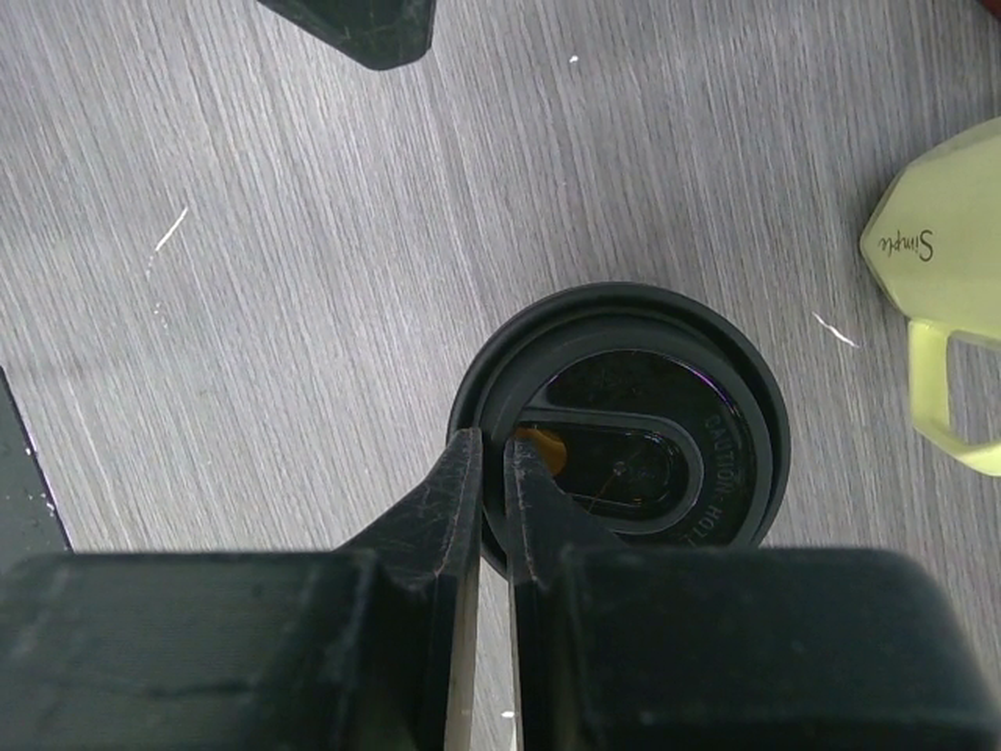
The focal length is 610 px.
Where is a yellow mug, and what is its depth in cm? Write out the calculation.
Pixel: (943, 305)
Opposite edges: (929, 150), (929, 440)
Apparent span = 440 - 150 = 290 px
Real span ≈ 10.3 cm
Distance from the camera = focal length * real span / apparent span = 610 * 10.3 / 290 = 21.7 cm
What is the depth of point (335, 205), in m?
0.26
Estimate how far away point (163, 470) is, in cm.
29.1
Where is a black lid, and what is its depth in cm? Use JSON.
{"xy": [626, 415], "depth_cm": 14.3}
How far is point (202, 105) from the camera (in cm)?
25.8
